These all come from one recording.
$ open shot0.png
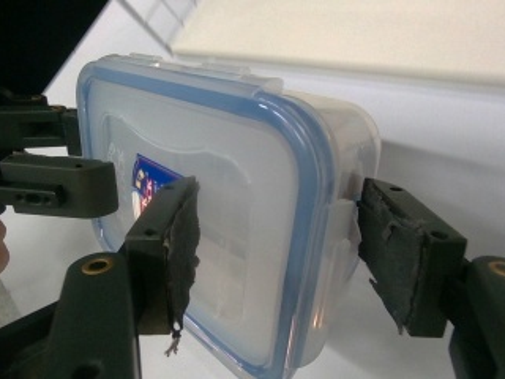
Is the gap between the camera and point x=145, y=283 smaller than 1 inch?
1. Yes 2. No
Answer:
2. No
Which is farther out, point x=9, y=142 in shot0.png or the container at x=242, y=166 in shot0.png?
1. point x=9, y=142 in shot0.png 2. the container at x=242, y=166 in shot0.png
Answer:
1. point x=9, y=142 in shot0.png
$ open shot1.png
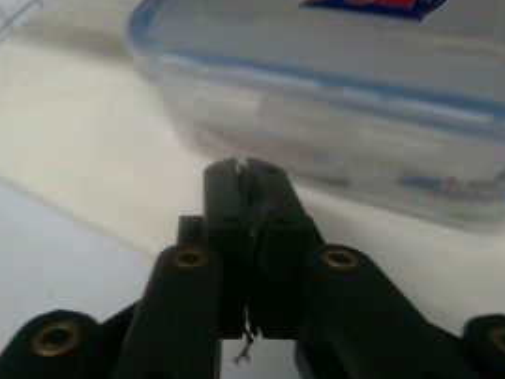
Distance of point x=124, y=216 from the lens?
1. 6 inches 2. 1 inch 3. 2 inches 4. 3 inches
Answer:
1. 6 inches
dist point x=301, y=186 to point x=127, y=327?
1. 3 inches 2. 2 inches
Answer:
1. 3 inches
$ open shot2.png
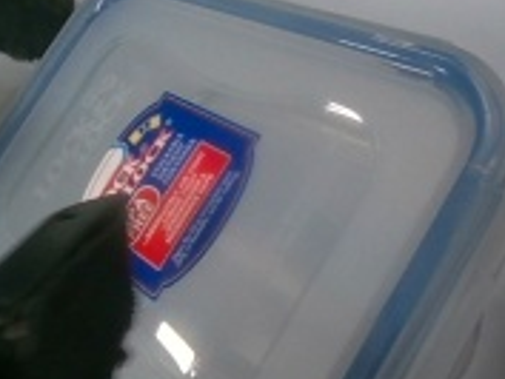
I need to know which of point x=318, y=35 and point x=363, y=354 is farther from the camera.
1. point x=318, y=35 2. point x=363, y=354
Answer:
1. point x=318, y=35
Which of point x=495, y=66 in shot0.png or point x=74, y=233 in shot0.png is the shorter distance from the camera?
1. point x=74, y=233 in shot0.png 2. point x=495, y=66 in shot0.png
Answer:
2. point x=495, y=66 in shot0.png
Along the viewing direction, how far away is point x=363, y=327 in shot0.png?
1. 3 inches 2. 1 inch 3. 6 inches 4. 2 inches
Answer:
3. 6 inches
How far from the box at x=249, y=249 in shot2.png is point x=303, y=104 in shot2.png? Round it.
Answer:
1 inch
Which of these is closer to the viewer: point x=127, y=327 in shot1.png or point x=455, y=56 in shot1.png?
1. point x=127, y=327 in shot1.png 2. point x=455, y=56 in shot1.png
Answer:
1. point x=127, y=327 in shot1.png
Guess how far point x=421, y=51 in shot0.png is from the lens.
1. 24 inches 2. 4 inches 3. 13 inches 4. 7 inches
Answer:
4. 7 inches
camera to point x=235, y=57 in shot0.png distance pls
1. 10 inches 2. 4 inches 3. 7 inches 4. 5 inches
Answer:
1. 10 inches
